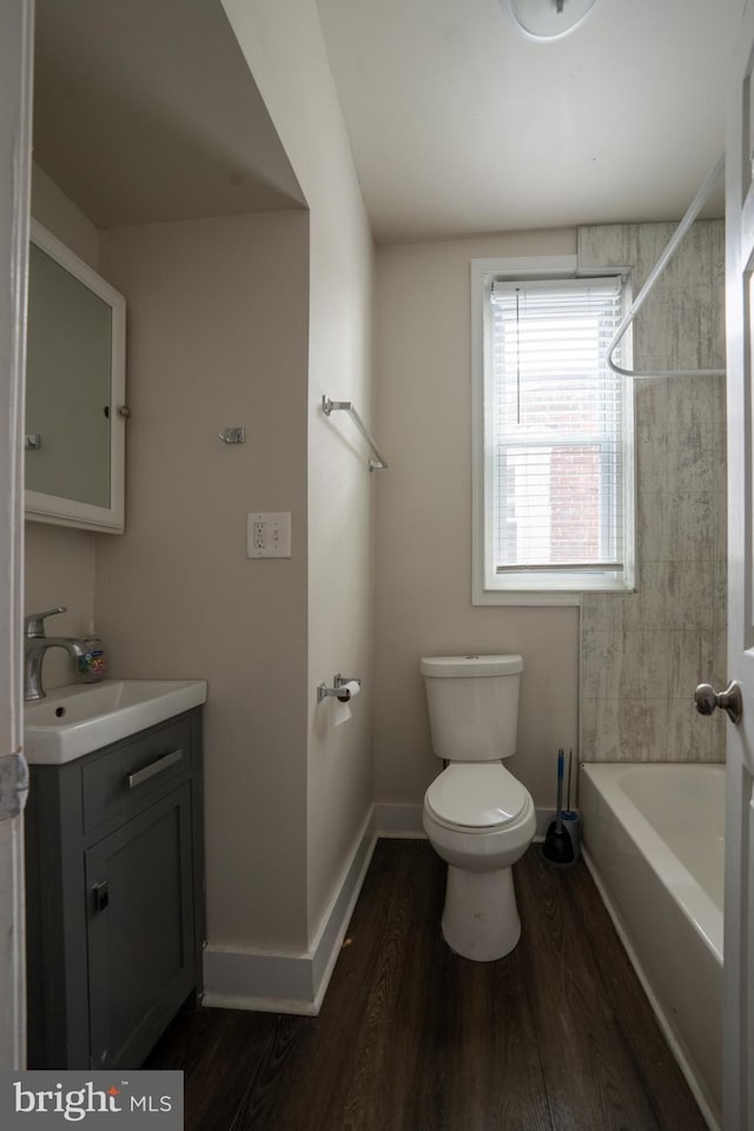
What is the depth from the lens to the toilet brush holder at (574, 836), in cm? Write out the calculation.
Edge pixels: (569, 810), (576, 860)
Actual size parallel to the image plane ≈ 19.6 cm
Size in the image = √((576 - 569)² + (860 - 810)²) = 50 px
Focal length ≈ 560 px
Distance from the camera = focal length × actual size / size in the image = 560 × 19.6 / 50 = 219.5 cm
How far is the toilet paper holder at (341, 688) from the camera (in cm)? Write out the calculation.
Edge pixels: (317, 688), (360, 688)
Actual size parallel to the image plane ≈ 11.8 cm
Size in the image = 360 - 317 = 43 px
Distance from the camera = focal length × actual size / size in the image = 560 × 11.8 / 43 = 153.7 cm
